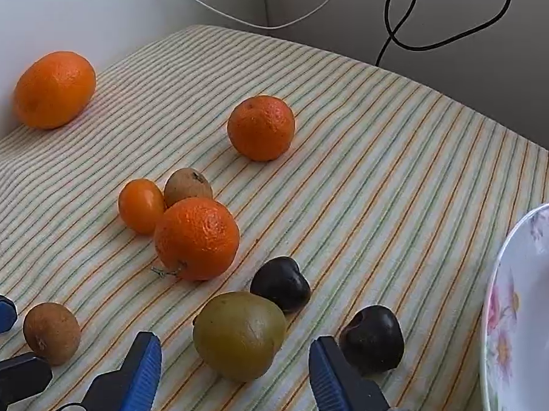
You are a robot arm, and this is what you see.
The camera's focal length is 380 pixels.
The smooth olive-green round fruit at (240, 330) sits 12 centimetres from the camera.
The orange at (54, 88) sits 24 centimetres from the camera.
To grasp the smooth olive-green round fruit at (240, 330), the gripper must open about 3 centimetres.
